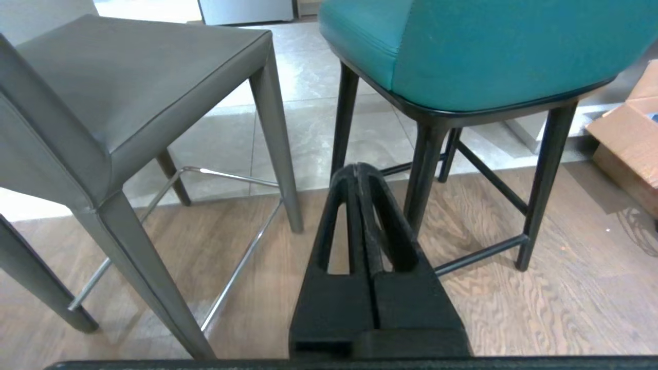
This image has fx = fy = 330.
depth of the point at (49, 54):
50.7 cm
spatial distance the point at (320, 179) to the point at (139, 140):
78.6 cm
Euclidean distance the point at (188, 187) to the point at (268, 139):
53.9 cm
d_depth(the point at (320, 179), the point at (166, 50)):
61.6 cm
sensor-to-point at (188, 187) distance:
111.4 cm
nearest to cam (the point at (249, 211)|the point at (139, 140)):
The point at (139, 140)
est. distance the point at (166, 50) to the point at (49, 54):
17.9 cm
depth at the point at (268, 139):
71.0 cm
